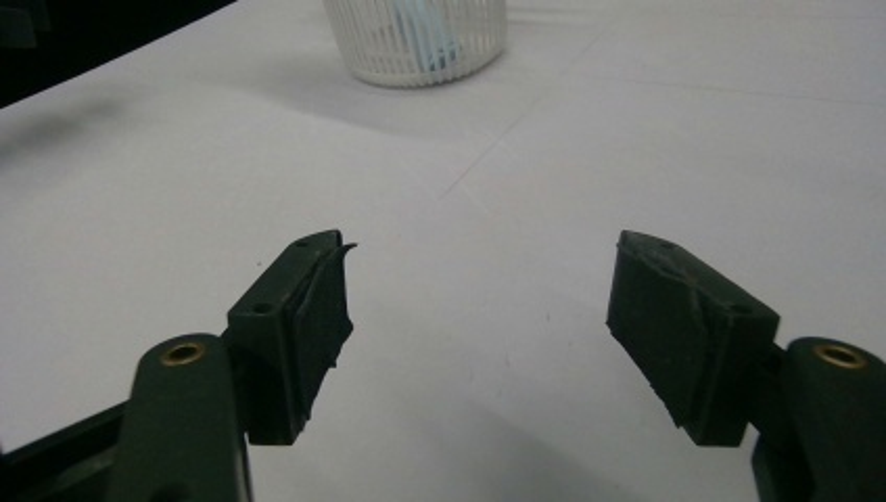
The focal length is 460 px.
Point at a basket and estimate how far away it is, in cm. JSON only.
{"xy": [416, 38], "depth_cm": 27.8}
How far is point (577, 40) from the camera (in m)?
0.32
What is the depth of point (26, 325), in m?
0.21
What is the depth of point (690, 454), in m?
0.12
